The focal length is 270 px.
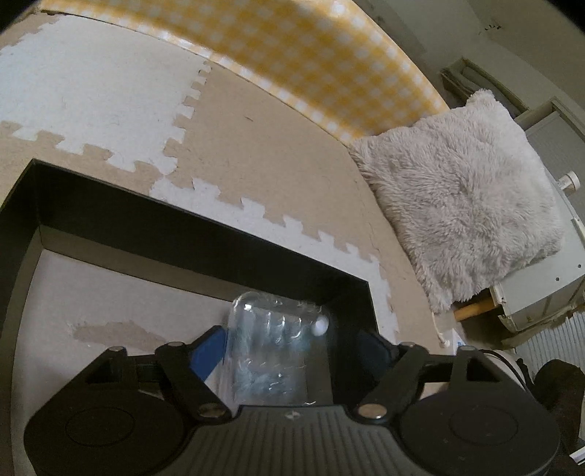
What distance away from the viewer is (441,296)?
43.5 cm

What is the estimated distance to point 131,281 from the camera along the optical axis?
0.454ft

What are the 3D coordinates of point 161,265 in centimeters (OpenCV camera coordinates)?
(-7.1, -0.1, 13.7)

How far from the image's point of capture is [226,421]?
59mm

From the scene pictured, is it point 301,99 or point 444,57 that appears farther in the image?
point 444,57

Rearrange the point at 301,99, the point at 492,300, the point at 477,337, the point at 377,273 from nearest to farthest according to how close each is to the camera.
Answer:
the point at 377,273 < the point at 301,99 < the point at 492,300 < the point at 477,337

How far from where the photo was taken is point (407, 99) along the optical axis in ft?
1.31

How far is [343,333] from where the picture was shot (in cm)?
17.6

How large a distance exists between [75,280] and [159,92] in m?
0.23

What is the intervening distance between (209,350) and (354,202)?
34.4 centimetres

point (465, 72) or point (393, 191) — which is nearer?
point (393, 191)

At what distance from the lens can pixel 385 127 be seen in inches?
18.63

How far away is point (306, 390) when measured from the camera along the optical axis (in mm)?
168

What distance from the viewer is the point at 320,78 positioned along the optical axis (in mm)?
379

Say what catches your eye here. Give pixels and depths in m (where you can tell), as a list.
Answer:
- clear plastic bottle (277, 340)
- black open box (205, 227): 0.118 m

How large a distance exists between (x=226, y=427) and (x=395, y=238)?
1.469ft

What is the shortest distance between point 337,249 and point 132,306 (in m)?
0.23

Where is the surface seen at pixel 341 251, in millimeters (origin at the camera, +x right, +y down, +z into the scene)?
(57, -18, 309)
